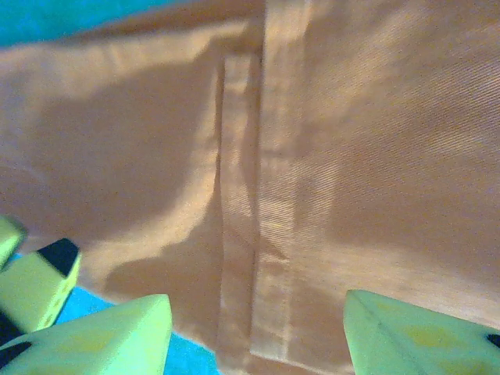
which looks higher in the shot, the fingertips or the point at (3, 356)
The fingertips.
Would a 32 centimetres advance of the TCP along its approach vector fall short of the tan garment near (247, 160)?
No.
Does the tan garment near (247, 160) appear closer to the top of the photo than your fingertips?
Yes.
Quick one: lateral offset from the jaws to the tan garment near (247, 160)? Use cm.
0.5 centimetres to the left.
